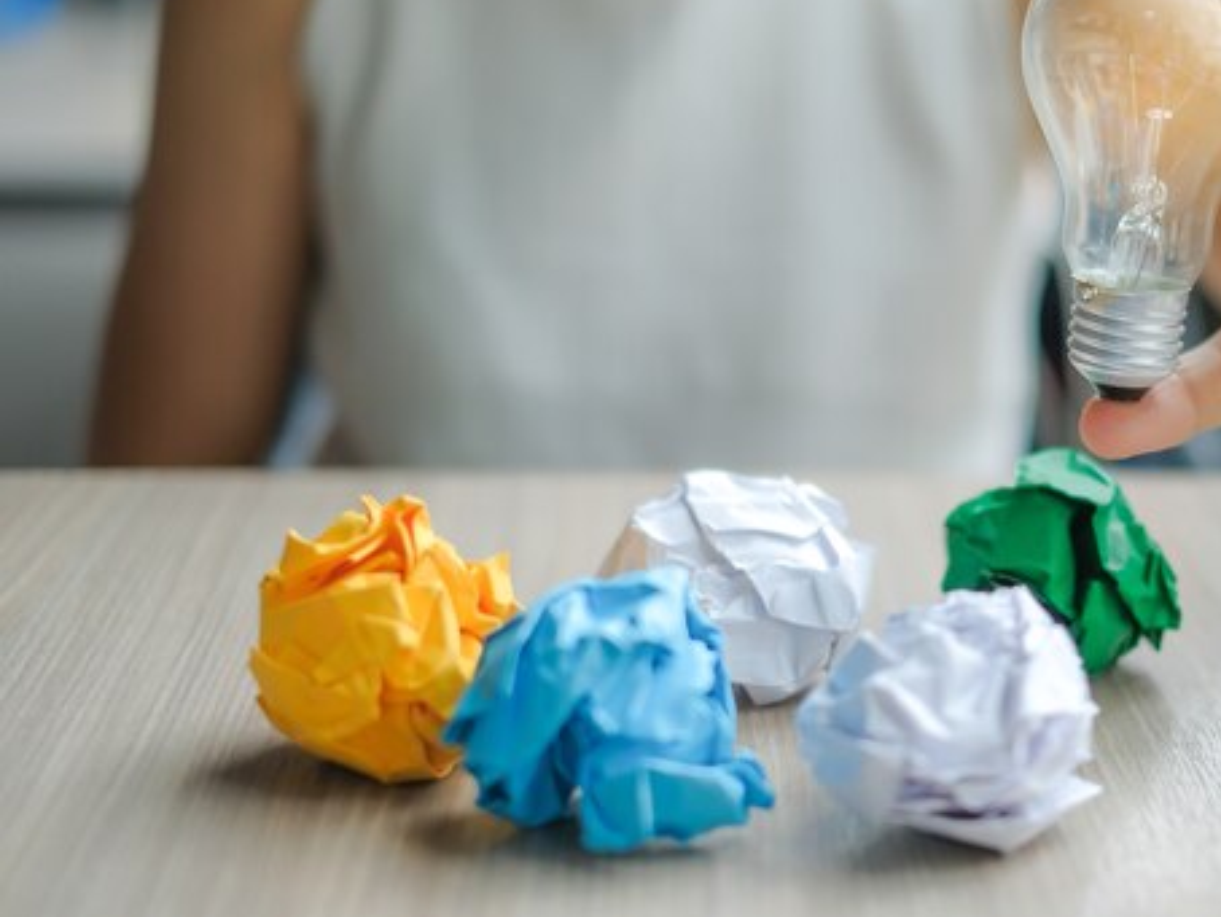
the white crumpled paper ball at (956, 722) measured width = 6 centimeters.
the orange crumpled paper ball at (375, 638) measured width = 6 centimeters.
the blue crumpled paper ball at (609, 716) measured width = 6 centimeters.
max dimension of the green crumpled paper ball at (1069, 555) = 6 centimeters.
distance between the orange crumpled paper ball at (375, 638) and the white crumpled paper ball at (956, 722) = 13 centimeters.
